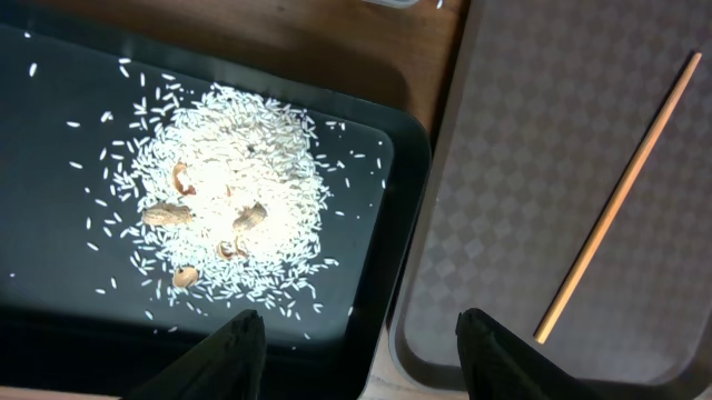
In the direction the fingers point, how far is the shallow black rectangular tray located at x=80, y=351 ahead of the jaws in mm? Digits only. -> 78
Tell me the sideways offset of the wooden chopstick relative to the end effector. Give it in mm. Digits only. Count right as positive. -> 214
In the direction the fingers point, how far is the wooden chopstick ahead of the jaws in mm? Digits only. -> 187
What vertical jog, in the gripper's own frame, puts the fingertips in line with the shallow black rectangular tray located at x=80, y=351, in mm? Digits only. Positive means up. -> -100
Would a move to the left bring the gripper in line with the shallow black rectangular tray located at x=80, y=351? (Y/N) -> Y
